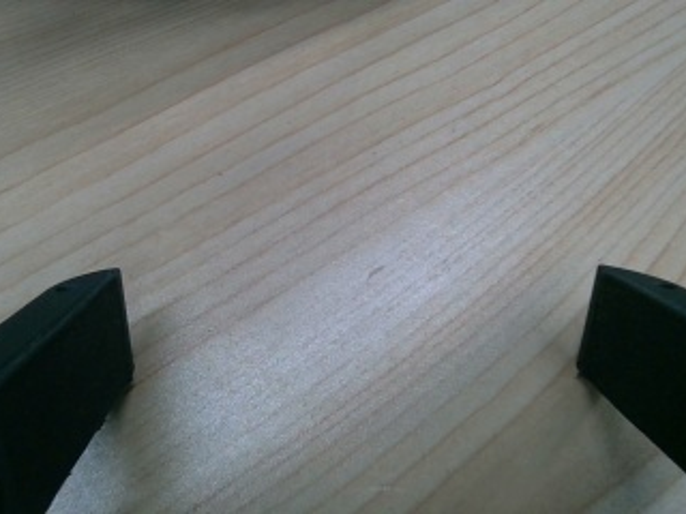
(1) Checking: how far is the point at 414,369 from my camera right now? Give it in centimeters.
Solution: 10.9
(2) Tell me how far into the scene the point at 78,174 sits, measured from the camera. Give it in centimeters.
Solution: 12.6
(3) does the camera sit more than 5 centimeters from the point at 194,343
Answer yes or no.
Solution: yes
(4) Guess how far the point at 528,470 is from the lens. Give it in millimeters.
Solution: 100
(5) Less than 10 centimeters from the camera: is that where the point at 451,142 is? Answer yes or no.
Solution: no
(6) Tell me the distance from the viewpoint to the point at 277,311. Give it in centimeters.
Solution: 11.2
